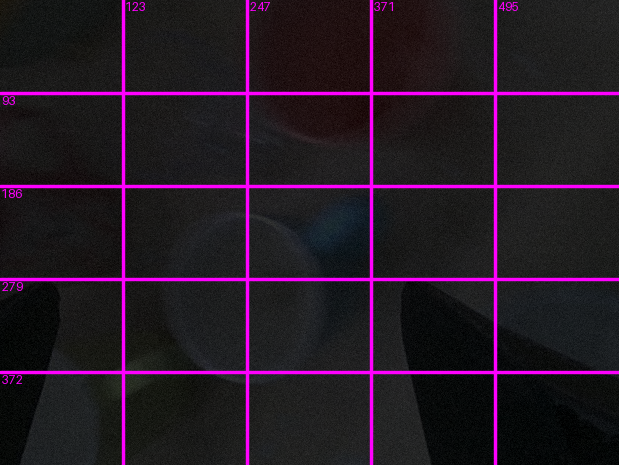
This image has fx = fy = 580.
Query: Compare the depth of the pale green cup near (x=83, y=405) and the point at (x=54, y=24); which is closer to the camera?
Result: the pale green cup near (x=83, y=405)
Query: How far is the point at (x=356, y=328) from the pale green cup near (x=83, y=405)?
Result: 6.6in
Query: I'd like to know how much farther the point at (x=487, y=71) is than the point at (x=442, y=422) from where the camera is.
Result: 8.5in
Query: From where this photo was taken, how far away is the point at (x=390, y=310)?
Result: 14.3in
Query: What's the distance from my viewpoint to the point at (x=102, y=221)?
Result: 15.9in
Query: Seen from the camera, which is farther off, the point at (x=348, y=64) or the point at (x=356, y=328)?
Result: the point at (x=356, y=328)
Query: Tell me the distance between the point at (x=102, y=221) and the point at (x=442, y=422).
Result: 13.1in
